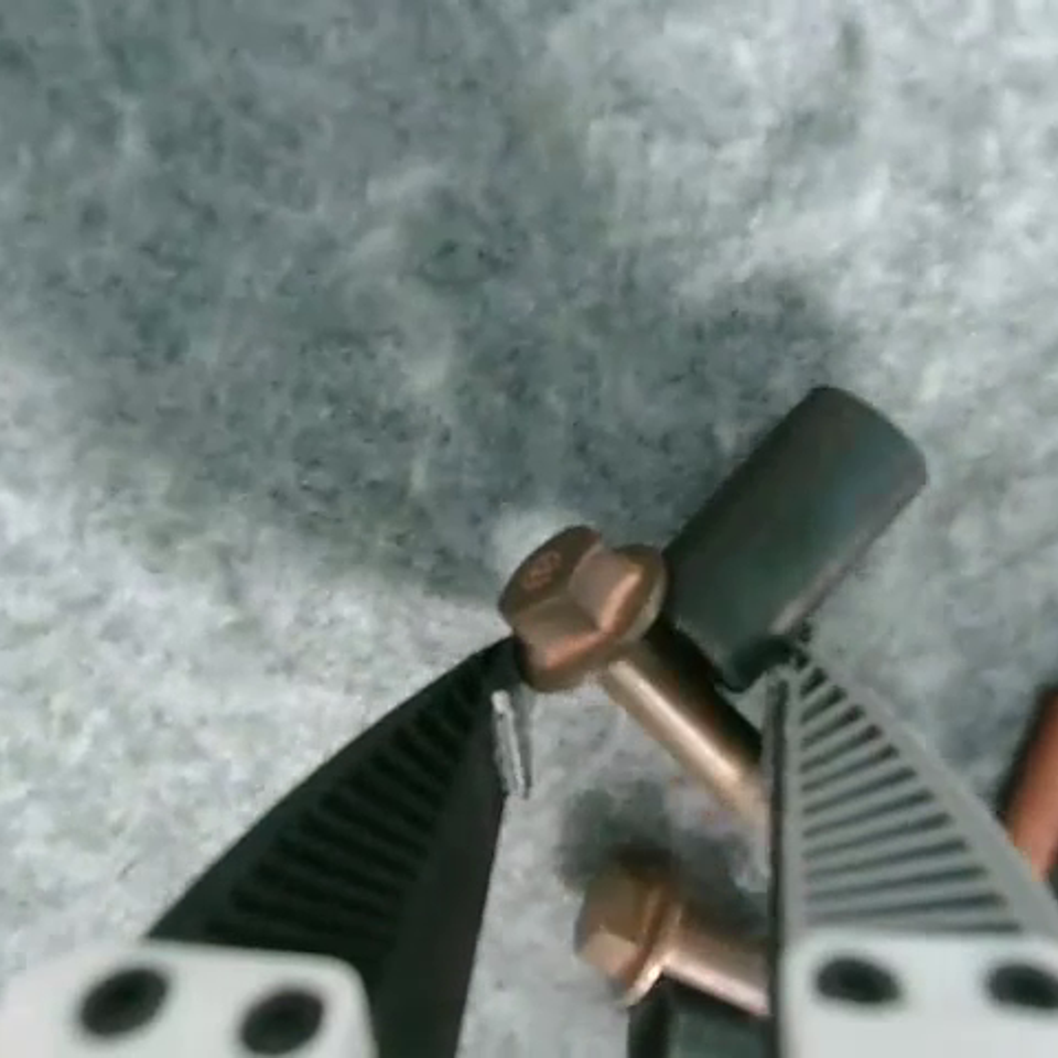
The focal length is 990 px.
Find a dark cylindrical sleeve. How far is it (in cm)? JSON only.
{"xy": [796, 523], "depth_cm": 11.5}
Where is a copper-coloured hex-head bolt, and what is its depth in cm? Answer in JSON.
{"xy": [583, 607], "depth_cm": 10.1}
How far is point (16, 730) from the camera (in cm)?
11.9
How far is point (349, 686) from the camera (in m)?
0.125
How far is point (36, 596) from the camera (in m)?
0.115
